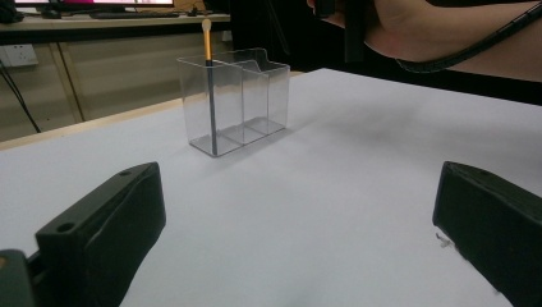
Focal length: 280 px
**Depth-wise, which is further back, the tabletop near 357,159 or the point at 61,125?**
It would be the point at 61,125.

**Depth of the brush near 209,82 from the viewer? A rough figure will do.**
It's about 11 inches away.

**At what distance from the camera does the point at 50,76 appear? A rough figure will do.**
The point at 50,76 sits about 47 inches away.

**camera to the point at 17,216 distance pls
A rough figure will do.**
The depth is 9 inches.

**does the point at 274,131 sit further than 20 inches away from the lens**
No

